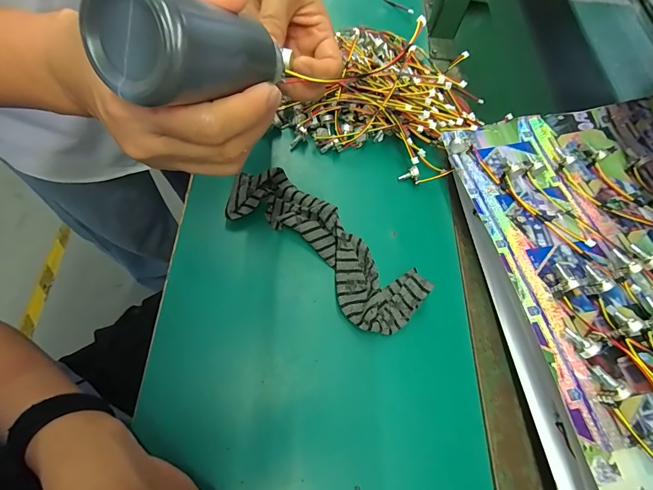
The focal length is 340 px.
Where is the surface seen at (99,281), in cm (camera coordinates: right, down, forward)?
(-71.8, 11.5, 107.7)

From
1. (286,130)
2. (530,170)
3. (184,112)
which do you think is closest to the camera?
(184,112)

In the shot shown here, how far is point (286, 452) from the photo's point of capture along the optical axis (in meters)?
0.282

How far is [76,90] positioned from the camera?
7.27 inches

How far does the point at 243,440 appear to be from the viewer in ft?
0.924

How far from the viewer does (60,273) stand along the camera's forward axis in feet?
3.485

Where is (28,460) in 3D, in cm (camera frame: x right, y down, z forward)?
(-20.2, 14.7, 23.1)

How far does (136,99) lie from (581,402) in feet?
1.104

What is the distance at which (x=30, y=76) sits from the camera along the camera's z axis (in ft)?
0.618

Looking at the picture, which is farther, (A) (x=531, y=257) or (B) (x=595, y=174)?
(B) (x=595, y=174)

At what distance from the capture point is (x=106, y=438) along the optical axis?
0.788 feet

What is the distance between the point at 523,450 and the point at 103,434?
0.340 metres

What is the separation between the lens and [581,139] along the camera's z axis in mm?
383

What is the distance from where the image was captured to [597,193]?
13.72 inches

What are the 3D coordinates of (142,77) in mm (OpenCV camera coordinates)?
(-67, -61, 124)

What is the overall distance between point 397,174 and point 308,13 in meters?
0.209

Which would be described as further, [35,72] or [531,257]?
[531,257]

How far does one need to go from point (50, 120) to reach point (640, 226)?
65.8 cm

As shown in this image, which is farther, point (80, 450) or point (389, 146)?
point (389, 146)

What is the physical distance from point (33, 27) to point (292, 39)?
16.7 cm

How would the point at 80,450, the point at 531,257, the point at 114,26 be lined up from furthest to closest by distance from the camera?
the point at 531,257 → the point at 80,450 → the point at 114,26

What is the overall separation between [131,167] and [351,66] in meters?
0.370

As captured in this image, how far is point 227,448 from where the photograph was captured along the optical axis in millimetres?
277
